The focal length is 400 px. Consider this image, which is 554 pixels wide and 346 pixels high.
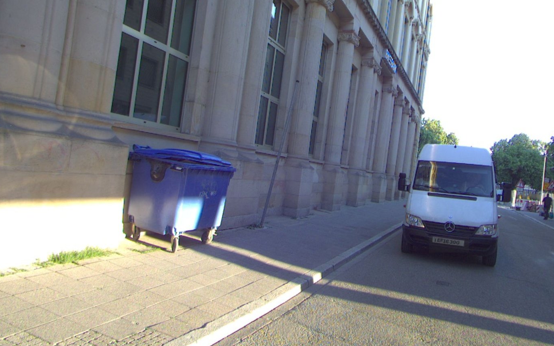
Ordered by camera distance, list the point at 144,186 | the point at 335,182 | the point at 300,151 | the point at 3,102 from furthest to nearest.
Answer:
the point at 335,182 → the point at 300,151 → the point at 144,186 → the point at 3,102

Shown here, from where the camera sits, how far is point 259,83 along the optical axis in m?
8.23

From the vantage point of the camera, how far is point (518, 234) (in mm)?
14336

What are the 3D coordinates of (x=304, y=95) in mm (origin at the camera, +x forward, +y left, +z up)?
(10749, -764, 2027)

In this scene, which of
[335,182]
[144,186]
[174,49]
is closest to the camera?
[144,186]

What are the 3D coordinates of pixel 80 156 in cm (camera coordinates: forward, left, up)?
(475, 219, 18)

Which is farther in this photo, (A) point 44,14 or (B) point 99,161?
(B) point 99,161

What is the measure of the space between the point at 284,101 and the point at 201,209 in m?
5.44

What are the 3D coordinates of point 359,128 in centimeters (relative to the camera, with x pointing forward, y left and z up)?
(1608, -341, 175)

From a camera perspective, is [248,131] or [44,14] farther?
[248,131]

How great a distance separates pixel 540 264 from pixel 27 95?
9.81 m

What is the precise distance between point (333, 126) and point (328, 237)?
5587 mm

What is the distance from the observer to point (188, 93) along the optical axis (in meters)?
7.38

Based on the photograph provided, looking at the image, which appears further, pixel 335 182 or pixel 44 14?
pixel 335 182

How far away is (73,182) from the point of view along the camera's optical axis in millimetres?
4732

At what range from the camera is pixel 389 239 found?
1023cm

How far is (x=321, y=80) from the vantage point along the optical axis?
13272 millimetres

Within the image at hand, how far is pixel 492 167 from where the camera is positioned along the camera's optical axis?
27.1 ft

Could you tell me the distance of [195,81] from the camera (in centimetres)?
735

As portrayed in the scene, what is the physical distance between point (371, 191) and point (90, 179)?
53.8 ft

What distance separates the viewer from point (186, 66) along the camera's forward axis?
7.43 metres

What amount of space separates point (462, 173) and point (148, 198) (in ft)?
25.5

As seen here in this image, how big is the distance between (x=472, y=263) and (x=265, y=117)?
637 cm
